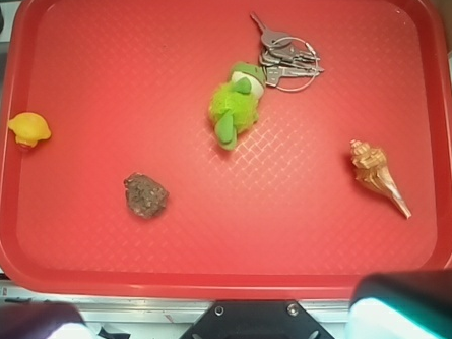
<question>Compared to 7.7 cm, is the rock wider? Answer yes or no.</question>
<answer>no</answer>
